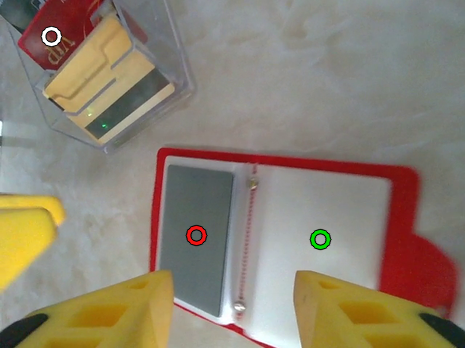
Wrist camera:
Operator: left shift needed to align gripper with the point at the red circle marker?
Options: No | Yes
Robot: Yes
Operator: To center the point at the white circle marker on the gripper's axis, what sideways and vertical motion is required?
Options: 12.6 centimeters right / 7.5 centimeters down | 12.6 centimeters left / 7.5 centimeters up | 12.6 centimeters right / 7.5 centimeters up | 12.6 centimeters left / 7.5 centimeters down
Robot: 12.6 centimeters left / 7.5 centimeters up
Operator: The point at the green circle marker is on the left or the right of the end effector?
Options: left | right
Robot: right
